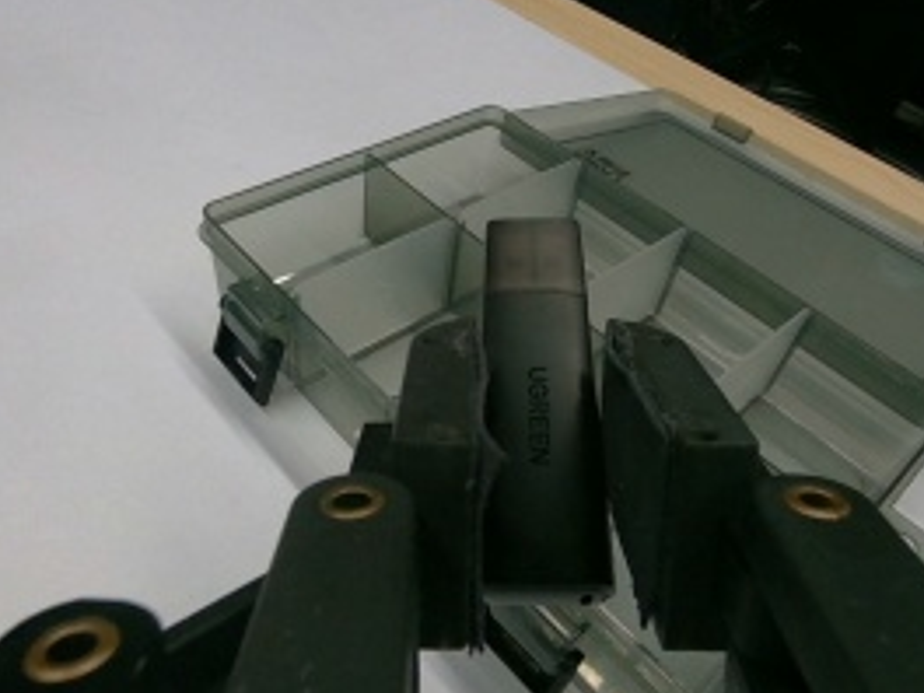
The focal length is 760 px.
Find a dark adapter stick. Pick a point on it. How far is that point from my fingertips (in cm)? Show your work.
Where the fingertips would meet: at (538, 383), depth ≈ 11.2 cm
Dark adapter stick: at (547, 558), depth ≈ 8.3 cm
Forward = object depth - fingertip depth = 8.3 - 11.2 = -2.9 cm
Right of the fingertips ≈ -0.1 cm
Down from the fingertips ≈ 1.8 cm
Total distance = √(forward² + right² + down²) = √((-2.9)² + (-0.1)² + 1.8²) = 3.4 cm
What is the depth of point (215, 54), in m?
0.389
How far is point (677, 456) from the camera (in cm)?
7.0
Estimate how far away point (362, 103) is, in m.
0.374
